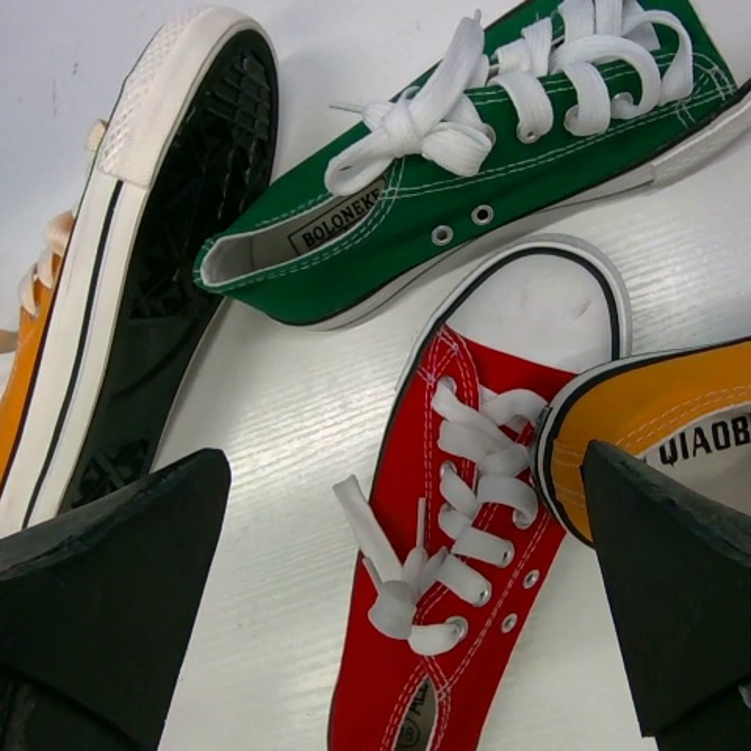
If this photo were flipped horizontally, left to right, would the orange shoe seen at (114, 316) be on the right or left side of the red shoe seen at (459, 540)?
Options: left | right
right
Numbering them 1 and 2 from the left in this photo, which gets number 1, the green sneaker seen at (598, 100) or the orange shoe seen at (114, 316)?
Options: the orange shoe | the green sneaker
the orange shoe
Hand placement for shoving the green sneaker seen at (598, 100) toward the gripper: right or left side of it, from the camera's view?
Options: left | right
right
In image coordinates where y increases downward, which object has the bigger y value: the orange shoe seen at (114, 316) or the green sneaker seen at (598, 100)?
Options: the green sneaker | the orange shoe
the orange shoe
